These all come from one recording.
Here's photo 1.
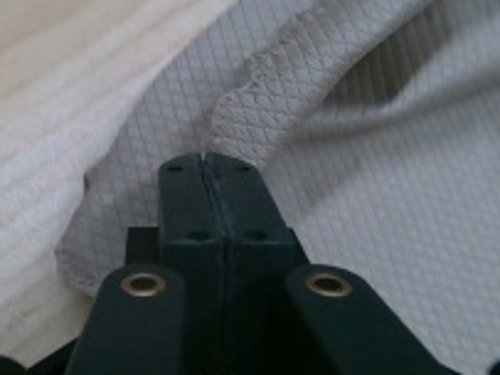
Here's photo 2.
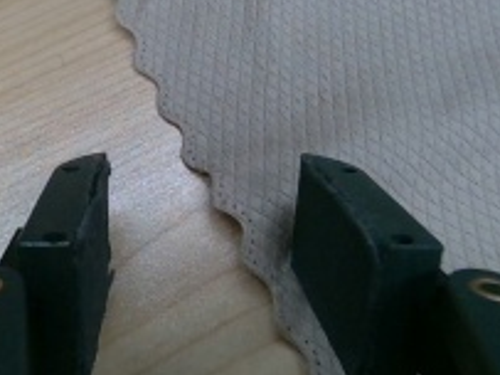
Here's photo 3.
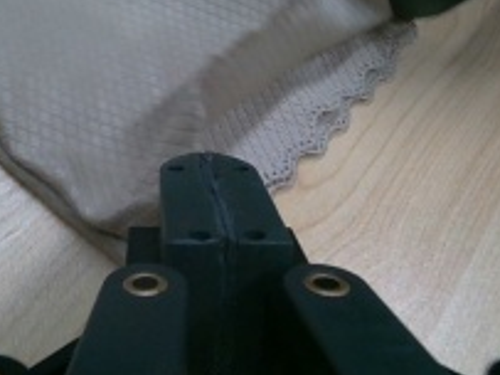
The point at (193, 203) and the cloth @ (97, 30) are 2.9 in apart.
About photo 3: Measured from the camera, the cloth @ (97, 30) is 5.4 in away.
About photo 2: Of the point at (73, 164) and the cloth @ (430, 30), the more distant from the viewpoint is the cloth @ (430, 30).
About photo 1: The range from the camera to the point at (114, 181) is 4.3 in.
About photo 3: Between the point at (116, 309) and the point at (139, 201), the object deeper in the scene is the point at (139, 201).
